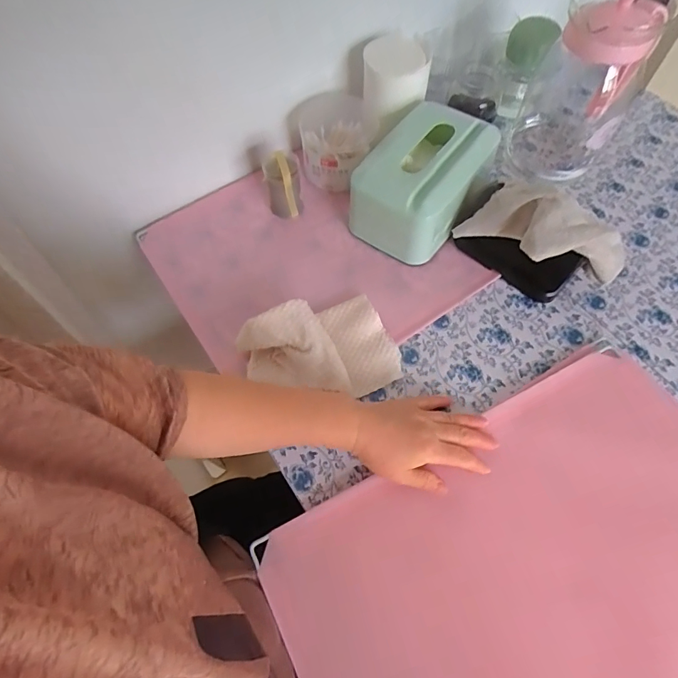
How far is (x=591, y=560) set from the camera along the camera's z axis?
17.69 inches

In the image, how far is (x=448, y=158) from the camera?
50.8 cm

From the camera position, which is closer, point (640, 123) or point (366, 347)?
point (366, 347)

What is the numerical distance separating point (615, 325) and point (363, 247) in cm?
31.5

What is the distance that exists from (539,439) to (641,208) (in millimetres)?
366

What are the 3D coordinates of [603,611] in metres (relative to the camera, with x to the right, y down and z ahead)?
(0.260, 0.269, 0.430)

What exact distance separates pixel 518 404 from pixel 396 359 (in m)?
0.14

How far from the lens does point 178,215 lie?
59.7 cm

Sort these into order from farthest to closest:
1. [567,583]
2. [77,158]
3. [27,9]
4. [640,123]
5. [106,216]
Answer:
[640,123]
[106,216]
[567,583]
[77,158]
[27,9]

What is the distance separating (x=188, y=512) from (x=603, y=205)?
0.63 meters

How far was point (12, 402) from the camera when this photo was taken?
195mm

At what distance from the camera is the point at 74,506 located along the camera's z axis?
0.20 m

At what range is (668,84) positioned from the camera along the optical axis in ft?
3.16

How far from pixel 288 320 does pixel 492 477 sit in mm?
287

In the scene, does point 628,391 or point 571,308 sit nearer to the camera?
point 628,391

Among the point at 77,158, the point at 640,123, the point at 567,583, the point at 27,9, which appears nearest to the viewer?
the point at 27,9

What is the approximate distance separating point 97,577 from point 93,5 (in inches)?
10.13

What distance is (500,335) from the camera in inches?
20.08

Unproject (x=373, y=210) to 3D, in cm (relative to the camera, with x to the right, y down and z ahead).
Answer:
(4.0, -15.3, 51.9)

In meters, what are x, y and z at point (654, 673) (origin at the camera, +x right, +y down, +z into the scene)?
(0.282, 0.300, 0.391)

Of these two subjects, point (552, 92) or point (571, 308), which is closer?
point (571, 308)

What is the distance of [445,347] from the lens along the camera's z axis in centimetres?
50.2

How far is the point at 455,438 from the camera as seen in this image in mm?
421
